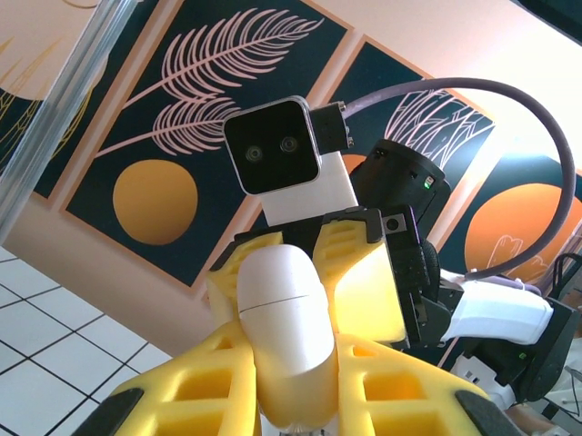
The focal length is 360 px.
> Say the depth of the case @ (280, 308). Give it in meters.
0.078 m.
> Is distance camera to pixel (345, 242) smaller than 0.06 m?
No.
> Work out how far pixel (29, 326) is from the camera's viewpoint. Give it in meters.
0.547 m.
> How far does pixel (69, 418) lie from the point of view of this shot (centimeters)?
44.7 cm.
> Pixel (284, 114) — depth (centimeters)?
17.2 cm.
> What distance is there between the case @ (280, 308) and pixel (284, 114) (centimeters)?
11.7 cm.
